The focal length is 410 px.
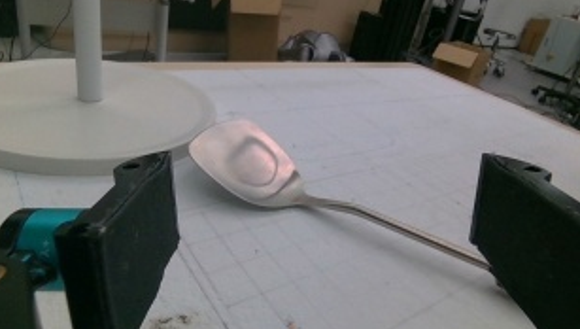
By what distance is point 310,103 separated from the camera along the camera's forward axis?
1.557 ft

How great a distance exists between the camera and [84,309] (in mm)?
68

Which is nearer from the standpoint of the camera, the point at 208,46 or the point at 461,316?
the point at 461,316

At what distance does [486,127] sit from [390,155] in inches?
8.29

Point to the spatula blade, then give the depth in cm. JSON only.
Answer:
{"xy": [250, 161], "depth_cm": 29.2}

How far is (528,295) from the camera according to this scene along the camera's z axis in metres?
0.08

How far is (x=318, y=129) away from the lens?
0.41m

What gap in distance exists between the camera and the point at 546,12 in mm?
4896

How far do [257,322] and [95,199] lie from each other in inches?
5.06

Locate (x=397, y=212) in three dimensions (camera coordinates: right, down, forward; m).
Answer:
(0.079, 0.035, 0.304)

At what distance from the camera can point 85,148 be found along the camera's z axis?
0.28m

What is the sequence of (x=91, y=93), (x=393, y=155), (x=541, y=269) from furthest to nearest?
(x=393, y=155) > (x=91, y=93) > (x=541, y=269)

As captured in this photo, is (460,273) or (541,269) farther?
(460,273)

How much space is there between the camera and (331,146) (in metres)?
0.38

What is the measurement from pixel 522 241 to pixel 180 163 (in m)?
0.26

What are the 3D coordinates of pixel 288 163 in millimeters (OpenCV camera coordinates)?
(-1, -1, 301)

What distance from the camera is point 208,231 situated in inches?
9.64

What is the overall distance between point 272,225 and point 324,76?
0.36 meters
